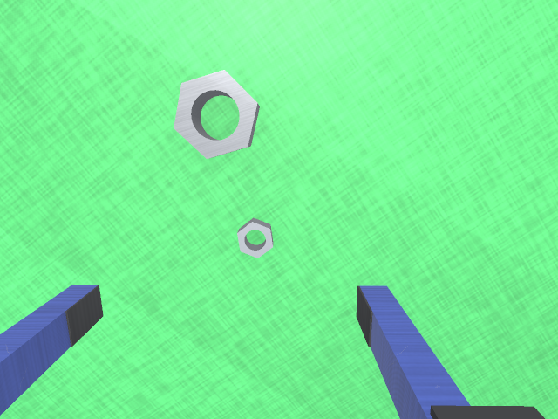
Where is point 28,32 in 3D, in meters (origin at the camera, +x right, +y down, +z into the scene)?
(-0.112, -0.079, 0.144)

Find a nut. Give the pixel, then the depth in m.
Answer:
(251, 247), 0.159 m

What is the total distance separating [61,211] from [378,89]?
16.5cm

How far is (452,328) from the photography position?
17.5 centimetres

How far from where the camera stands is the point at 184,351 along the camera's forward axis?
0.178m

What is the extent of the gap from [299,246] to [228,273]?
0.039m

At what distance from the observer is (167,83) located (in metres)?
0.149

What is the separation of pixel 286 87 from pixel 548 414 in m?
0.234

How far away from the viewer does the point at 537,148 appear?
0.155 metres

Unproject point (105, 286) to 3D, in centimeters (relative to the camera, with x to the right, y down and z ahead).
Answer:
(-9.1, 4.0, 16.9)

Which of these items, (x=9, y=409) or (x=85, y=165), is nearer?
(x=85, y=165)

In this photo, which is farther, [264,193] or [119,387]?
[119,387]

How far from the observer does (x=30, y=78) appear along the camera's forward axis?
0.485 ft

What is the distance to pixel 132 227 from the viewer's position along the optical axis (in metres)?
0.163

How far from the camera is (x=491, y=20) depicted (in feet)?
0.470

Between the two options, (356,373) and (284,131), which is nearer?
(284,131)

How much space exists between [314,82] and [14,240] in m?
0.168

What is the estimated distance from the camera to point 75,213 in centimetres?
16.1
